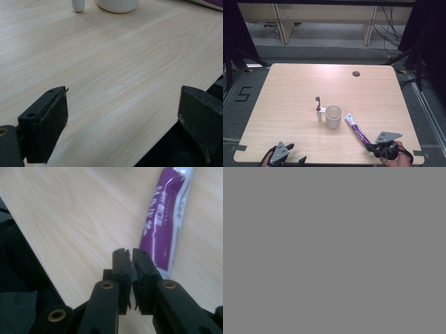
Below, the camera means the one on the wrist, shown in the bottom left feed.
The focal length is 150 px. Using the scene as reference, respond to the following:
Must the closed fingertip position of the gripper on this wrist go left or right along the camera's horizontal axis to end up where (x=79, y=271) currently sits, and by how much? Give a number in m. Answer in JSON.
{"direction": "left", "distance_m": 0.042}

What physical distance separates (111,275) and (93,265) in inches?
2.60

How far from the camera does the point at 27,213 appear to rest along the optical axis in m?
0.19

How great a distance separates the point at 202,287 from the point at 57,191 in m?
0.20

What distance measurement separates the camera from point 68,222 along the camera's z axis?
0.17 m

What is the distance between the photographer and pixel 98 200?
18.2cm

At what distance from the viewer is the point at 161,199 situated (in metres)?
0.14

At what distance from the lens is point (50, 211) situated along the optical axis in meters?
0.18

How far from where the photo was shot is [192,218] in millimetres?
155

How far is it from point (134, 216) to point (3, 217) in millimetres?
1096

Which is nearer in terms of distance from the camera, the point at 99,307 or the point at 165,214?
the point at 99,307

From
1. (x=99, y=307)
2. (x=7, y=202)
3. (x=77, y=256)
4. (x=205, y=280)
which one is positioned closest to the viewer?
(x=99, y=307)

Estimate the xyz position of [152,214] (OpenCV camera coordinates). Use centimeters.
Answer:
(3.8, -3.3, 13.9)

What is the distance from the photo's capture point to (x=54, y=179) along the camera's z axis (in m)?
0.21

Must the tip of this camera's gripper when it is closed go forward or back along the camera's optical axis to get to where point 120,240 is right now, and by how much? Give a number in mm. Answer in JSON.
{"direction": "forward", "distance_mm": 43}

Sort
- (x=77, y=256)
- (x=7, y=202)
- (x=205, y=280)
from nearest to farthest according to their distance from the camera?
(x=205, y=280) → (x=77, y=256) → (x=7, y=202)

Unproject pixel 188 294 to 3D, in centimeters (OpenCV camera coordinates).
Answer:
(3.2, 1.9, 6.3)

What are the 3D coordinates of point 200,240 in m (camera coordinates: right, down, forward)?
(0.087, -0.009, 0.144)

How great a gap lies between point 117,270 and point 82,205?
127 millimetres

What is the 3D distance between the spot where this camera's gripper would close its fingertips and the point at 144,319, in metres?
0.05

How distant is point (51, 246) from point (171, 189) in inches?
5.33

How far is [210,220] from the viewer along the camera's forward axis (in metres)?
0.15

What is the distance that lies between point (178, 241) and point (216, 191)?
0.08 metres

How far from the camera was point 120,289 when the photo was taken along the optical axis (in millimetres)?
75

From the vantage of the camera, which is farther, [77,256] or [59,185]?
[59,185]

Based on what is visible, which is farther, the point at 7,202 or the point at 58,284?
the point at 7,202

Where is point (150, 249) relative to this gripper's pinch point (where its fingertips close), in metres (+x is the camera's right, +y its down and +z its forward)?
(0.021, -0.007, 0.011)
